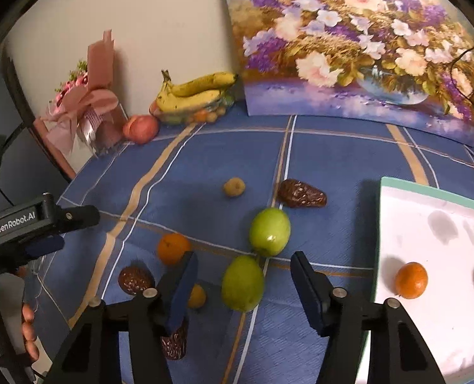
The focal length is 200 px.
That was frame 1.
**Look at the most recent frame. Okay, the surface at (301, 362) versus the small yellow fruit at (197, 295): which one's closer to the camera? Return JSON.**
{"answer": "surface at (301, 362)"}

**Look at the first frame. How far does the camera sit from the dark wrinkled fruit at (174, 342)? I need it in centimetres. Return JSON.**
{"answer_cm": 12.8}

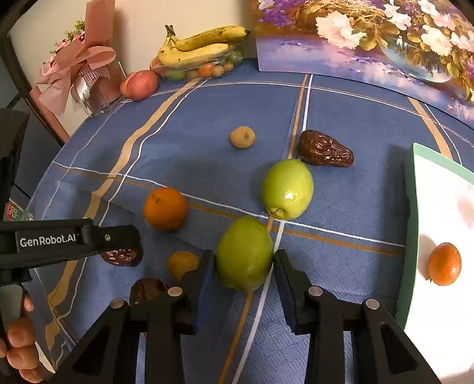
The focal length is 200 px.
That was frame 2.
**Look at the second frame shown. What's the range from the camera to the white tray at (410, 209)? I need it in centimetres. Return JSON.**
{"answer_cm": 11.5}

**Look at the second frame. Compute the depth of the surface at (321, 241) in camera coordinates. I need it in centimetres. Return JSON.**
{"answer_cm": 13.4}

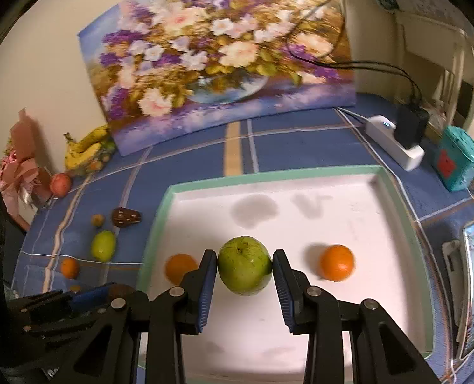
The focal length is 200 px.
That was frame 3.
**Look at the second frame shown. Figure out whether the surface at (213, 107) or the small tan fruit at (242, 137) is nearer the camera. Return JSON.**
{"answer": "small tan fruit at (242, 137)"}

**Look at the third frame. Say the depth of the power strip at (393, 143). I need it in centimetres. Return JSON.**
{"answer_cm": 23.1}

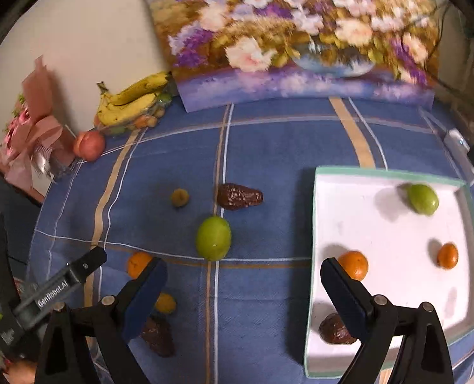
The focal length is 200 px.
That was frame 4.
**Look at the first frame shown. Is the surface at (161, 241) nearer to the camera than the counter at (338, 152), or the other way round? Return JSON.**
{"answer": "surface at (161, 241)"}

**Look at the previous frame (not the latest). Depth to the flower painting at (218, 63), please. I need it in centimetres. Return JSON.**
{"answer_cm": 32.6}

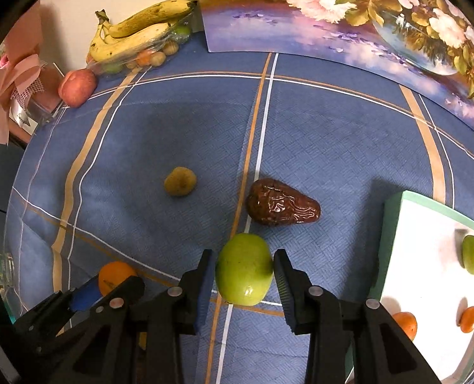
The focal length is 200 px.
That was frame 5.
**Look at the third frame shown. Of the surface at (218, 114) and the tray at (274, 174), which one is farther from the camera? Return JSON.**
{"answer": "surface at (218, 114)"}

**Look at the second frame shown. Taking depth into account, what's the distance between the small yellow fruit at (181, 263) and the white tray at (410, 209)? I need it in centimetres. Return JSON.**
{"answer_cm": 18.9}

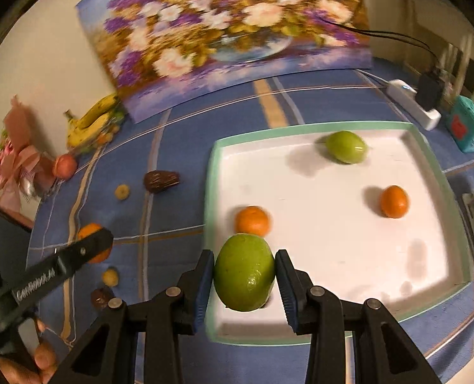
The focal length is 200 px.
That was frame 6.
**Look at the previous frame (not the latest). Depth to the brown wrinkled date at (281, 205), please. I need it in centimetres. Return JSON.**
{"answer_cm": 12.9}

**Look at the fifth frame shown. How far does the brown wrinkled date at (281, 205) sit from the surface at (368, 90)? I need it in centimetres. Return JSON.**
{"answer_cm": 19.8}

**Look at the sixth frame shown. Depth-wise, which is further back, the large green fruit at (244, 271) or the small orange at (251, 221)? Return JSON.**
{"answer": "small orange"}

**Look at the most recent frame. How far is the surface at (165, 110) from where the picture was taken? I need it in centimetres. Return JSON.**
{"answer_cm": 39.5}

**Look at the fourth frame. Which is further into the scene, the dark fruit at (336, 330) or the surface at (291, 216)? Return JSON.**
{"answer": "surface at (291, 216)"}

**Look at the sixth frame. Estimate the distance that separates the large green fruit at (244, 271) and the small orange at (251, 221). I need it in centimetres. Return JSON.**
{"answer_cm": 8.7}

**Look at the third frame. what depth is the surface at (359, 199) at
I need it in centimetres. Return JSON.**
{"answer_cm": 20.9}

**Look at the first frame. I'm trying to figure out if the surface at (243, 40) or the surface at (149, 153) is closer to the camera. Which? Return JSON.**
{"answer": "surface at (243, 40)"}

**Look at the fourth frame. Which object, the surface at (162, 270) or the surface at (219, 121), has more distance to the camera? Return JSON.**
{"answer": "surface at (219, 121)"}

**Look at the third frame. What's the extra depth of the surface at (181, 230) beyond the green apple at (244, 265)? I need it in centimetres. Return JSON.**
{"answer_cm": 14.2}

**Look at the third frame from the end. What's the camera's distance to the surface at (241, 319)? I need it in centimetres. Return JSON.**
{"answer_cm": 17.5}

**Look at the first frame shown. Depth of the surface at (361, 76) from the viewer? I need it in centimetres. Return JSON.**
{"answer_cm": 25.9}

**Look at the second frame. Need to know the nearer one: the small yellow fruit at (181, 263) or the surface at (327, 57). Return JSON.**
{"answer": "small yellow fruit at (181, 263)"}

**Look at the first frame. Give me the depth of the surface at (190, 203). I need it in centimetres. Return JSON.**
{"answer_cm": 25.9}

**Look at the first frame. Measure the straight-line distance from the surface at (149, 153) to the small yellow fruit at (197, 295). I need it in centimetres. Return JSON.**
{"answer_cm": 33.5}

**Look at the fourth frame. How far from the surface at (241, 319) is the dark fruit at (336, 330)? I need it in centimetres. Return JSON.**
{"answer_cm": 9.9}

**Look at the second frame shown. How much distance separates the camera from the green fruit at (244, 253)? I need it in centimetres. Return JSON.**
{"answer_cm": 10.7}

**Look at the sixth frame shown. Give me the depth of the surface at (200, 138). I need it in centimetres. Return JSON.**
{"answer_cm": 29.9}

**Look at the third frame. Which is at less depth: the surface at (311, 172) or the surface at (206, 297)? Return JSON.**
{"answer": "surface at (206, 297)"}

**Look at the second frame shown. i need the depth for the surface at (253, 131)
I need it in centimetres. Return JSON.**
{"answer_cm": 21.6}

